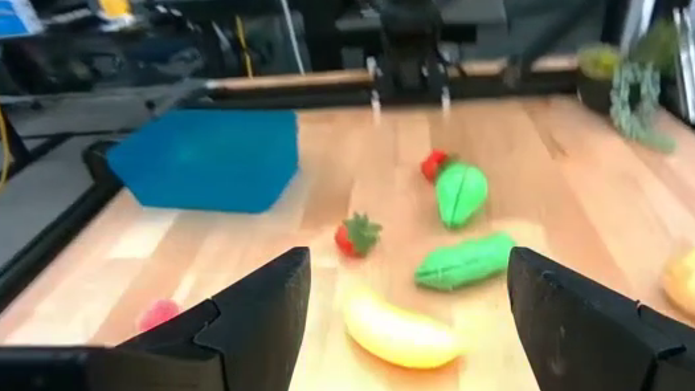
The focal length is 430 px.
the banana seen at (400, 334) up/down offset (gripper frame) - Down 13 centimeters
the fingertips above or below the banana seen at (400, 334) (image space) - Above
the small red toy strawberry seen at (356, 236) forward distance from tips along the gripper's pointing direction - 24 centimeters
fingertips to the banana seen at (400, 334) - 19 centimeters
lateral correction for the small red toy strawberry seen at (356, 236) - Left
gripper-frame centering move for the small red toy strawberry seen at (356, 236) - Left 3 centimeters / down 11 centimeters
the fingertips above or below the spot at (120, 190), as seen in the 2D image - Below
